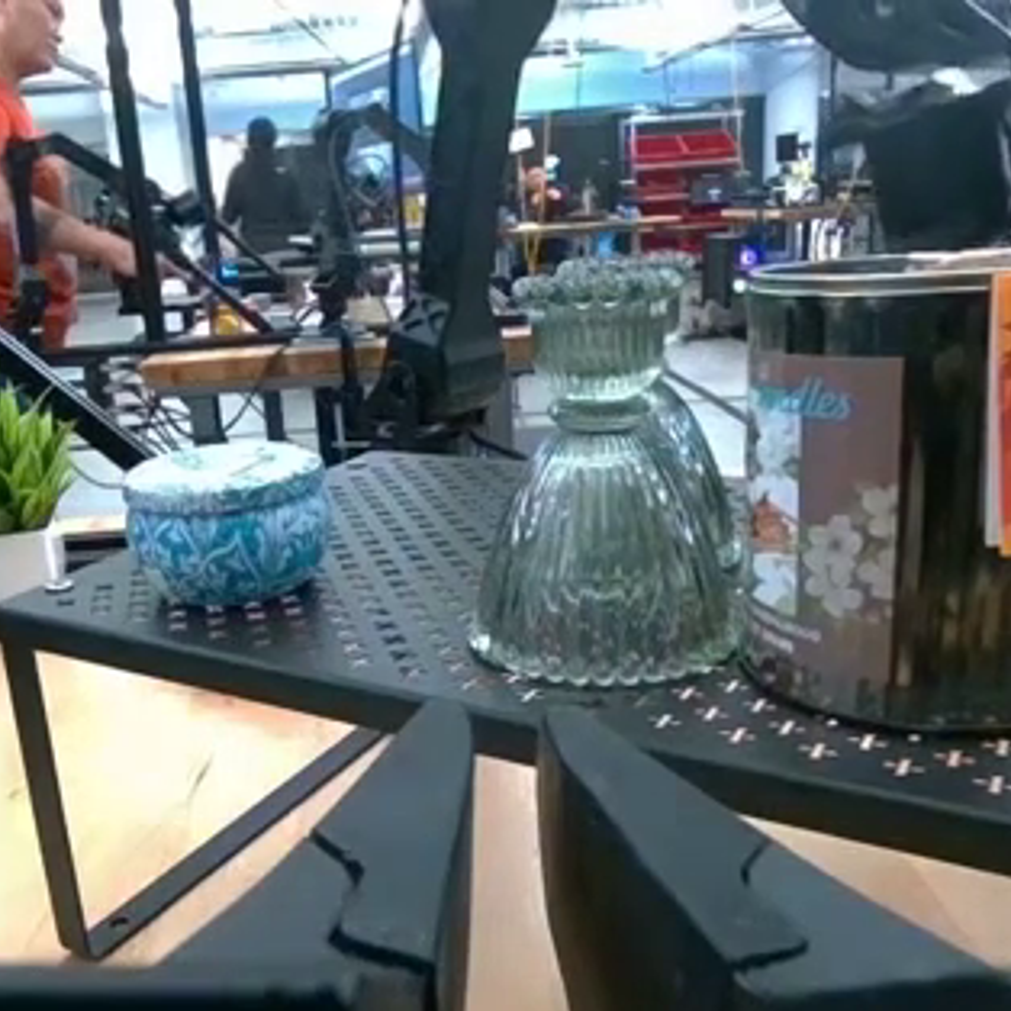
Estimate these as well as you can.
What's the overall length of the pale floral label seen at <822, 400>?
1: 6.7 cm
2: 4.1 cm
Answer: 1
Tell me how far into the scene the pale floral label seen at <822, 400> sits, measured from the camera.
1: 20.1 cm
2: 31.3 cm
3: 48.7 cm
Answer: 1
